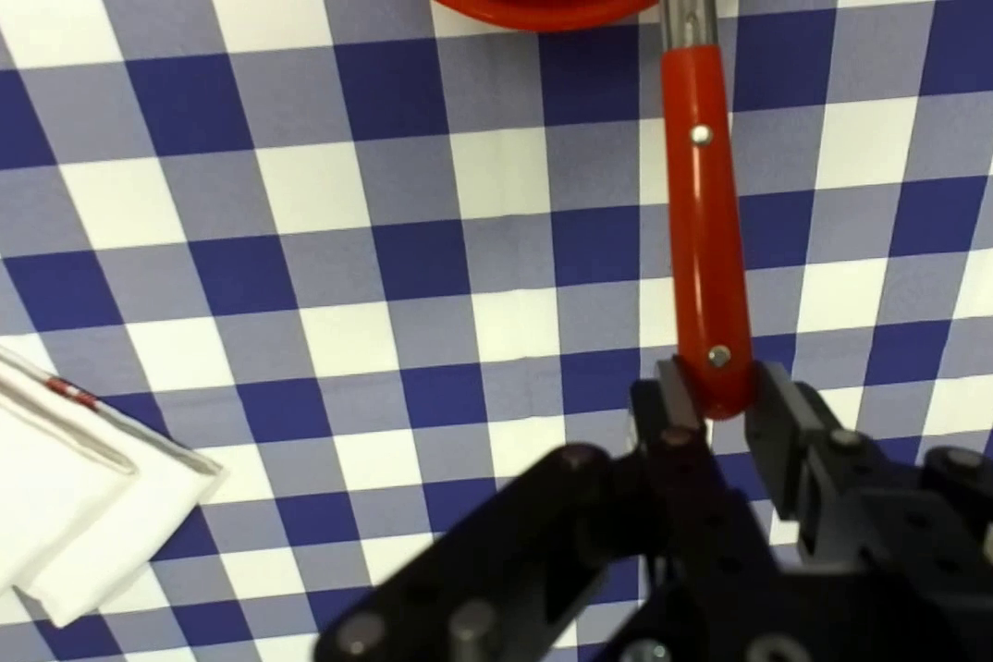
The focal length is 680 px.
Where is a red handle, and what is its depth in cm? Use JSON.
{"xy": [704, 218], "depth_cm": 16.2}
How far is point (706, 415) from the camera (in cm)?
16.2
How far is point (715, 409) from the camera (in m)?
0.16
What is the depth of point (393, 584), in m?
0.09
